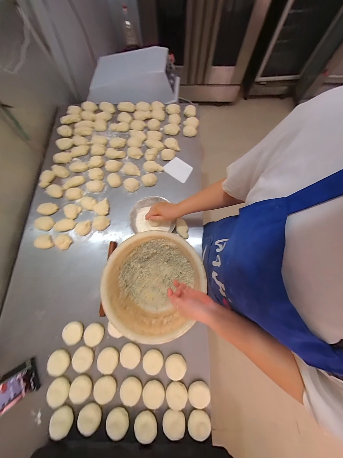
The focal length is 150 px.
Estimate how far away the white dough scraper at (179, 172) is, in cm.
73.1
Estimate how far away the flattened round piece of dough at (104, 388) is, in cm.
49.7
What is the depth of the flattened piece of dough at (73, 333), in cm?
53.4
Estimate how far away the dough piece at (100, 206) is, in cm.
65.9
